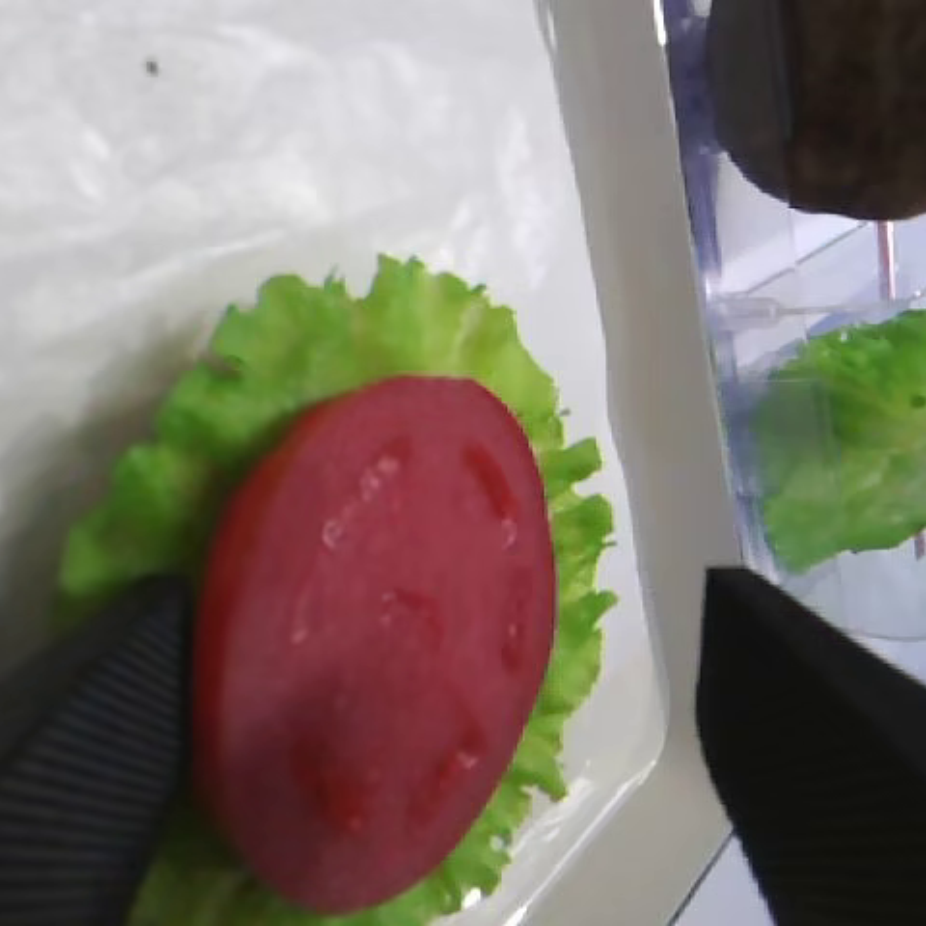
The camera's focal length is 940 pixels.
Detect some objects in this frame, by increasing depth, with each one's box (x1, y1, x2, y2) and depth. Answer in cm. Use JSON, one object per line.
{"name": "red tomato slice", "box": [195, 378, 556, 914], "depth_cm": 14.5}
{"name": "green lettuce leaf", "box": [62, 259, 615, 926], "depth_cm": 14.6}

